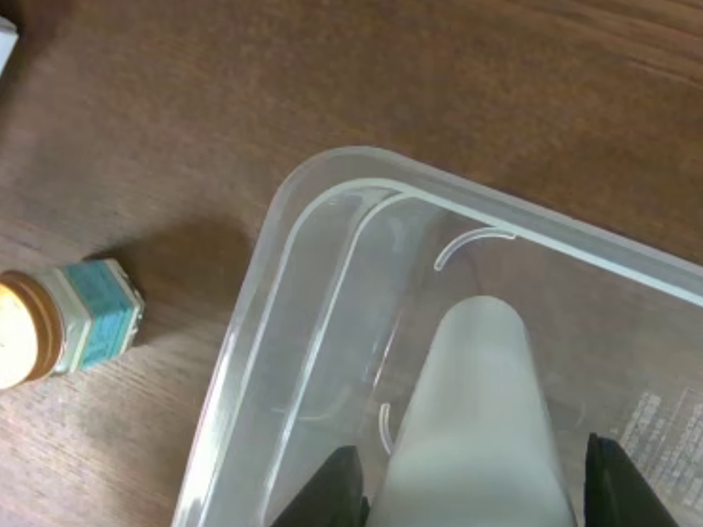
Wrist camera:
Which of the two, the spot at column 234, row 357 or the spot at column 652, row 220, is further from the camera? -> the spot at column 652, row 220
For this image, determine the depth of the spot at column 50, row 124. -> approximately 28 cm
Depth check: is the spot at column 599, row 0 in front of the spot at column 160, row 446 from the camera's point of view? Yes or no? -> yes
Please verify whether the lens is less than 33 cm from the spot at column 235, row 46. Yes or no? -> yes
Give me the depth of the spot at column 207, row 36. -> approximately 24 cm
